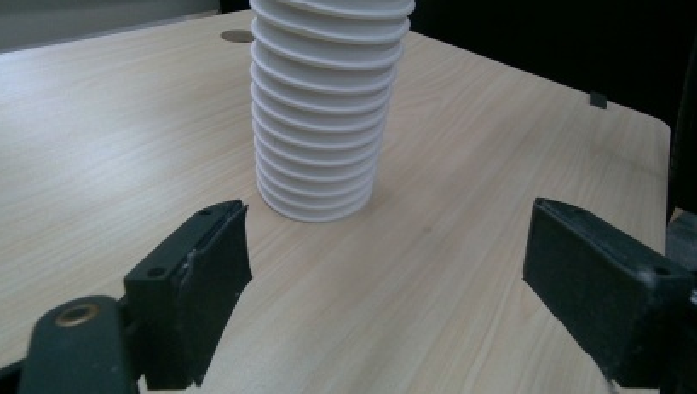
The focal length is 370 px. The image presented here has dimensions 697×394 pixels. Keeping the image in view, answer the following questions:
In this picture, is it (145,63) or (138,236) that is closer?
(138,236)

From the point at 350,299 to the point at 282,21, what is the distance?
0.493 ft

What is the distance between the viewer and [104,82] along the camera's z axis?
0.357 m

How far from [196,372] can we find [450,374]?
15.2 centimetres

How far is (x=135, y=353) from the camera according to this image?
6.5 centimetres

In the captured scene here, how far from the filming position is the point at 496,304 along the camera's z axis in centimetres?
22.2

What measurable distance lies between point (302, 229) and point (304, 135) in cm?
6.8

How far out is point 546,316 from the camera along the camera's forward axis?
0.220 m

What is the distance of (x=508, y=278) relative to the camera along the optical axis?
0.239m

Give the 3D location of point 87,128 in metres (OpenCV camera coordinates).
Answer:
(-0.211, -0.055, 0.299)

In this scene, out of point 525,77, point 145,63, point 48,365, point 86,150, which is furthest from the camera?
point 525,77

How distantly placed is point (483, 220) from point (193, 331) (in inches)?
9.66

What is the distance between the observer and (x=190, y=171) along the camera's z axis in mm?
277

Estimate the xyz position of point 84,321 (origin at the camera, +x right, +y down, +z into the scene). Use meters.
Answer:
(-0.044, 0.021, 0.061)

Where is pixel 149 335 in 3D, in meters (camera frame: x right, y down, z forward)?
(-0.036, 0.025, 0.067)

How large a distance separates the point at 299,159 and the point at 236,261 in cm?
13.5

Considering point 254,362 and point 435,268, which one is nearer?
point 254,362

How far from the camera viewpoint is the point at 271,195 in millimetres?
250

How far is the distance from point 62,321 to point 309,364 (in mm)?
139

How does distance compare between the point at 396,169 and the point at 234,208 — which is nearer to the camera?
the point at 234,208

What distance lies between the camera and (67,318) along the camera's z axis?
2.46 inches

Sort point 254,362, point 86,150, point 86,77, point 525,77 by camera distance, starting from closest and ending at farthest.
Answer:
point 254,362 < point 86,150 < point 86,77 < point 525,77

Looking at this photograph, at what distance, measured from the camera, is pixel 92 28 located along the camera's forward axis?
1.285 m
